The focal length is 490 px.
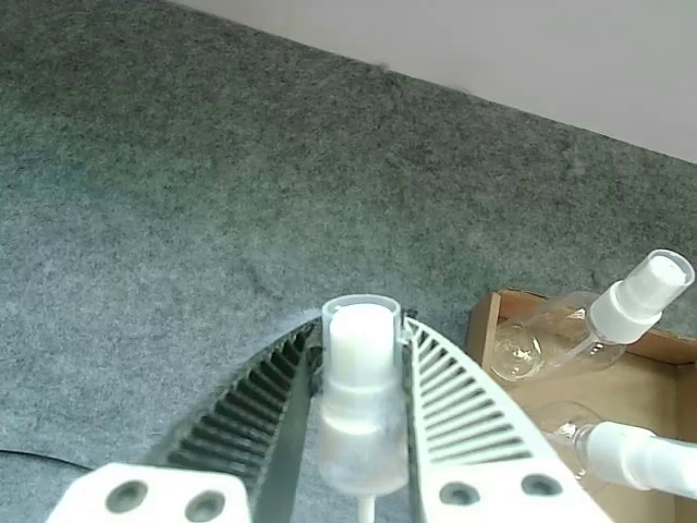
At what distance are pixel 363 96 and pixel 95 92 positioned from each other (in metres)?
0.187

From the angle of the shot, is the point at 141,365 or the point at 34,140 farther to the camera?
the point at 34,140

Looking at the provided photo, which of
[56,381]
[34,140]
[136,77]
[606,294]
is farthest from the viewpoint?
[136,77]

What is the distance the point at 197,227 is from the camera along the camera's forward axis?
1.040 ft

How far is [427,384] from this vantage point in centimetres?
10.7

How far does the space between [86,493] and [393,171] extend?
0.300m

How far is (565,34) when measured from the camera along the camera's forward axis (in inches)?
12.25

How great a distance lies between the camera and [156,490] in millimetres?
74

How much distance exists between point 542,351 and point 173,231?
9.58 inches

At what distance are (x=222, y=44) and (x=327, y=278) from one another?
0.638 feet

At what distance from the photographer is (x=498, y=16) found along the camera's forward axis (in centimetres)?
31.3

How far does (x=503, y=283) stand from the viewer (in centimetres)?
33.0

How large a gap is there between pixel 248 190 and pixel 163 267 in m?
0.074

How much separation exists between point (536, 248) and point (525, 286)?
0.029m

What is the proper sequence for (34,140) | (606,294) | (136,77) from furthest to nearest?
(136,77) → (34,140) → (606,294)

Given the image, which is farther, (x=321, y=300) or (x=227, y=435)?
(x=321, y=300)

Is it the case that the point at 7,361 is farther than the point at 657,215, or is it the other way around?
the point at 657,215

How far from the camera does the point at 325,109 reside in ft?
1.172

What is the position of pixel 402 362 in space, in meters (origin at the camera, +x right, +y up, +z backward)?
(0.014, -0.026, -0.125)

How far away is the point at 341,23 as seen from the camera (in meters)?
0.349

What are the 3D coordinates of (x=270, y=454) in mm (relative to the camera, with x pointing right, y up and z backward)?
(-14, -35, -89)

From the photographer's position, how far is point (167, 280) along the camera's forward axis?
30.4cm

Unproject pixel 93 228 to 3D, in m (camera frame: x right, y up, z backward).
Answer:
(-0.160, 0.021, -0.309)
